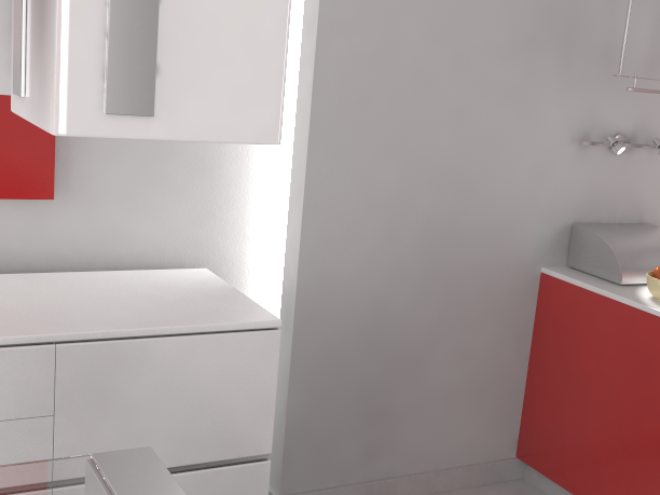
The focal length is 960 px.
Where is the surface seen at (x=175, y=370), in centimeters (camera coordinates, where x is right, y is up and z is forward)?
(-40, -32, 253)

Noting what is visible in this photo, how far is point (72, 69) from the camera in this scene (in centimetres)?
39

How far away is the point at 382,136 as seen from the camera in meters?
3.21

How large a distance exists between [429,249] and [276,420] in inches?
31.7

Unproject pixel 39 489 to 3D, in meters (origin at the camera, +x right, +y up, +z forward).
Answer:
(-0.39, -0.33, 1.32)

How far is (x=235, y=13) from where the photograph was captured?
41cm

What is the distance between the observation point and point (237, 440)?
2665mm

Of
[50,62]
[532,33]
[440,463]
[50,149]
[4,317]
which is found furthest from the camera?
[440,463]

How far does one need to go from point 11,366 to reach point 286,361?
3.66ft

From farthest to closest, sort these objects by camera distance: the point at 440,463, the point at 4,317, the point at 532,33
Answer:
the point at 440,463 → the point at 532,33 → the point at 4,317

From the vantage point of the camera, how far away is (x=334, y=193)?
317cm

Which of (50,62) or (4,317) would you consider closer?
(50,62)

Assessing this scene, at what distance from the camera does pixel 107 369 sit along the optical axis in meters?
2.45

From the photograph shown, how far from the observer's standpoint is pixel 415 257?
338 cm

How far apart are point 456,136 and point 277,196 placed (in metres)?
0.66

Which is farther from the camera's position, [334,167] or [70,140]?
[334,167]

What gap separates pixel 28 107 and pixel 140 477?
3.38ft

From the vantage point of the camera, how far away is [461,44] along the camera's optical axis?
327 cm

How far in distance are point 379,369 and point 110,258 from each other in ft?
3.32

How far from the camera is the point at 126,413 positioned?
2498mm

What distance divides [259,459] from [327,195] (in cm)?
91

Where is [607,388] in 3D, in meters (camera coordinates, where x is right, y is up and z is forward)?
(0.99, -0.50, 3.34)

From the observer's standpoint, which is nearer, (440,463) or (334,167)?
(334,167)
